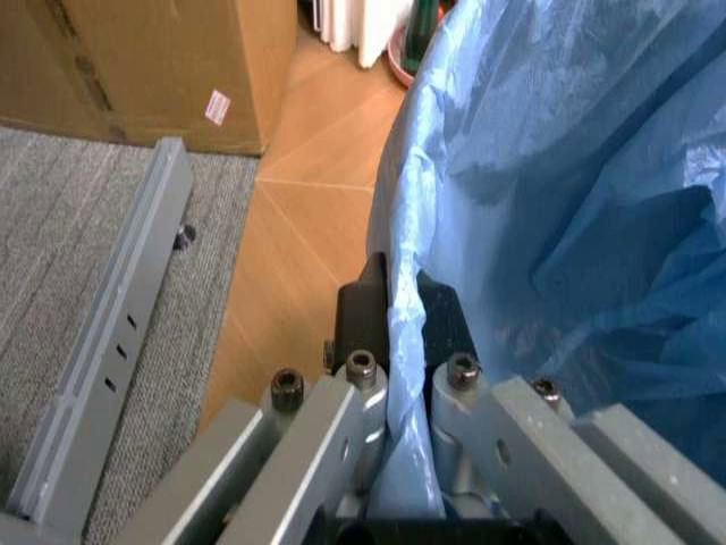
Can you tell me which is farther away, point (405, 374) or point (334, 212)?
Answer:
Point (334, 212).
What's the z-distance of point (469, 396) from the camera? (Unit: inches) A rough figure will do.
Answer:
~3in.
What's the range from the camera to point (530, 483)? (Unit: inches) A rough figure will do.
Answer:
~3in.
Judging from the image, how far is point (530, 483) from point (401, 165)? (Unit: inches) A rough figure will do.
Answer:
~3in.
